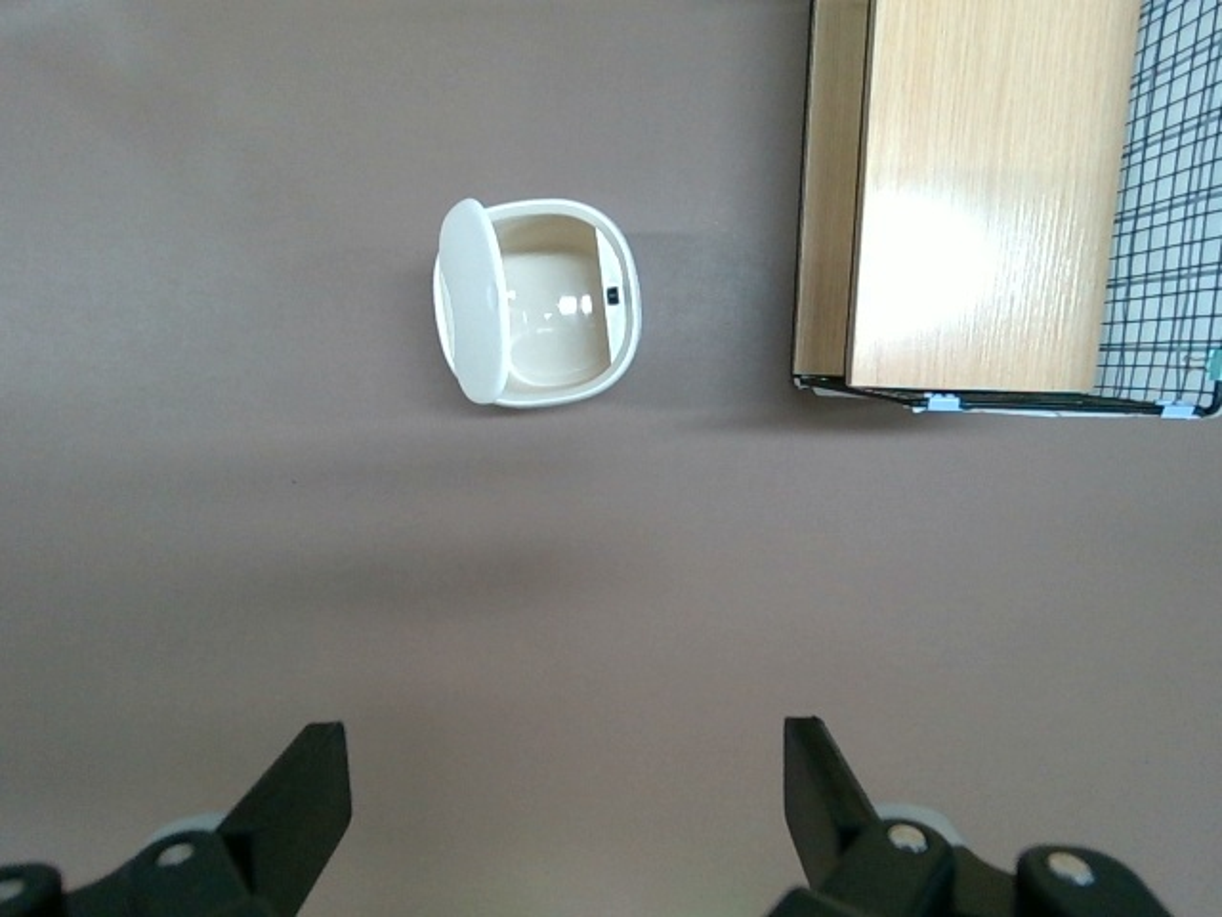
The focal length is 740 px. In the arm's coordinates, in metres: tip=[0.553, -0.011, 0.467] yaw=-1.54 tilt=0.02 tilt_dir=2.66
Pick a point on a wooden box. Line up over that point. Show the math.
Wooden box: pixel (976, 190)
Going straight down, the gripper lands at: (616, 441)
Error right in the image ≈ 0.224 m
Error up in the image ≈ 0.167 m
Image right, in the arm's axes = (cos(yaw), sin(yaw)) = (cos(-1.54), sin(-1.54)) = (0.031, -1.000)
Image up, in the arm's axes = (-sin(yaw), cos(yaw)) = (1.000, 0.031)
Move = error right * image right + error up * image up = 0.224 * (0.031, -1.000) + 0.167 * (1.000, 0.031) = (0.174, -0.219) m
Goal = tip + move = (0.553, -0.011) + (0.174, -0.219) = (0.727, -0.230) m
Distance to move = sqrt(0.174^2 + (-0.219)^2) = 0.280 m
Lined up before the move (within 0.02 m)? 0.280 >= 0.02, so no
